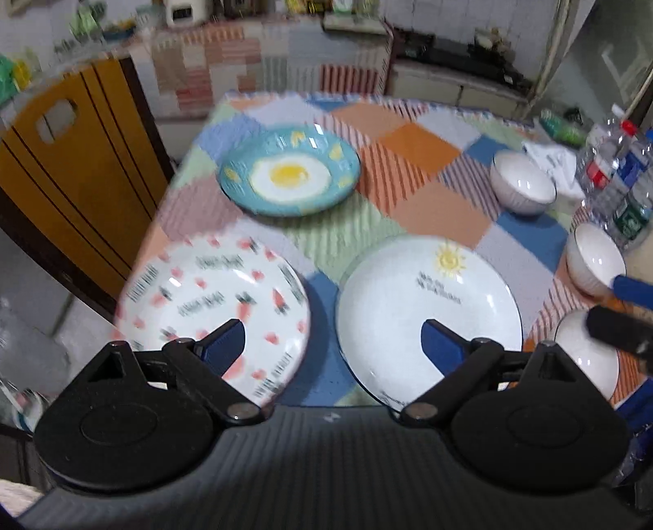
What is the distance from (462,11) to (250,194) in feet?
5.551

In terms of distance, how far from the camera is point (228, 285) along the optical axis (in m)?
0.313

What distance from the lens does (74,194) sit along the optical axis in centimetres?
37.8

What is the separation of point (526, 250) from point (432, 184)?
17.6 centimetres

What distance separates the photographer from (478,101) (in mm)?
1231

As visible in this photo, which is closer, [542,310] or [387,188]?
[542,310]

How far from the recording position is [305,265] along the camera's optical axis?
344 millimetres

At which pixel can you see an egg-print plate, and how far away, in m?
[291,175], 0.423 m

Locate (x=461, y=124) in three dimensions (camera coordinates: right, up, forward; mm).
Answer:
(285, 274, 572)

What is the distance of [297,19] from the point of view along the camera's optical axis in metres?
1.095

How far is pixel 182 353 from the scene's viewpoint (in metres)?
0.084

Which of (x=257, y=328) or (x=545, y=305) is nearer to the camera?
(x=257, y=328)

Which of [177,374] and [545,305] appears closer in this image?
[177,374]

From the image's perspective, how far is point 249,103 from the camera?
0.570m

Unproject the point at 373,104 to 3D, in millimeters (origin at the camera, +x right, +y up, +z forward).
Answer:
(93, 311, 588)

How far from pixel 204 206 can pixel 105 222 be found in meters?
0.263

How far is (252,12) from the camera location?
3.582 feet

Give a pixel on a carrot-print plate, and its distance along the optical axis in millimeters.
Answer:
(212,301), 302 millimeters

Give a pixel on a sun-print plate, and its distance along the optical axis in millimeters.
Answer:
(429, 309), 314 millimeters

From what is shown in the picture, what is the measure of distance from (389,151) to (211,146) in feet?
0.995
